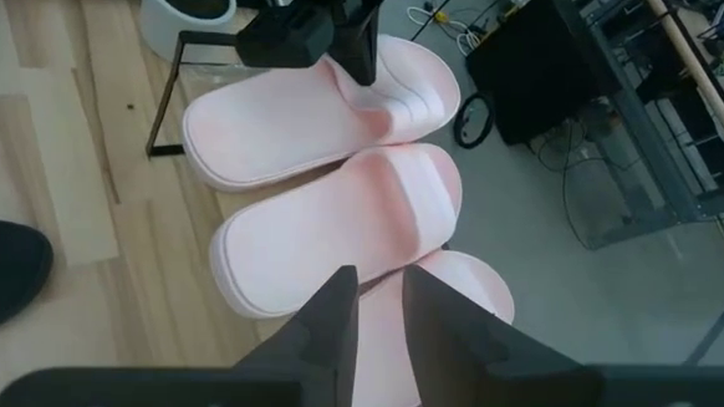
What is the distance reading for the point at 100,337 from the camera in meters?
0.335

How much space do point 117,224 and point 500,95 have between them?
221.7cm

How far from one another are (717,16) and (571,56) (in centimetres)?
97.2

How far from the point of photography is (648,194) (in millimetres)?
2522

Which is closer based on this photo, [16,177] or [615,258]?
[16,177]

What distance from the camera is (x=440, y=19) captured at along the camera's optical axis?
7.831 feet

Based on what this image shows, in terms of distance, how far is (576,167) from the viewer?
2611 millimetres

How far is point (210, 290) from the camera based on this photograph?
1.308 feet

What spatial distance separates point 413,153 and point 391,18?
2038 millimetres

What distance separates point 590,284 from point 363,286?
2.361 metres

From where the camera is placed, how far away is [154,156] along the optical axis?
41.5 centimetres

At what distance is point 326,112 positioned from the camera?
0.321 m

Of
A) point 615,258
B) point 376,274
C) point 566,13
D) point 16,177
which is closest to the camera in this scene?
point 376,274

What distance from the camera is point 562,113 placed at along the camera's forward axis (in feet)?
6.862

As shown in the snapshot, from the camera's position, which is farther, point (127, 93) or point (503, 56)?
point (503, 56)

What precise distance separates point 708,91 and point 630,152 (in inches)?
28.85

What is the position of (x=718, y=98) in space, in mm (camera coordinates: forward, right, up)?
(1866, 1595, 468)

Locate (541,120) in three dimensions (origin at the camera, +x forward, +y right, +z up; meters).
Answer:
(2.167, 0.946, 0.439)

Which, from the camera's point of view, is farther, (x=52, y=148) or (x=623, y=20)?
(x=623, y=20)

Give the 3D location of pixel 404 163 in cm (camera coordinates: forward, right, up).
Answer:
(32.1, 3.3, 3.1)

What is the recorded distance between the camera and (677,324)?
2.611 m

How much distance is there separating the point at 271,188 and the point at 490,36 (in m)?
2.214

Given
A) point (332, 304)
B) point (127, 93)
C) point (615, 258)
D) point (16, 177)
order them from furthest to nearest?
point (615, 258)
point (127, 93)
point (16, 177)
point (332, 304)
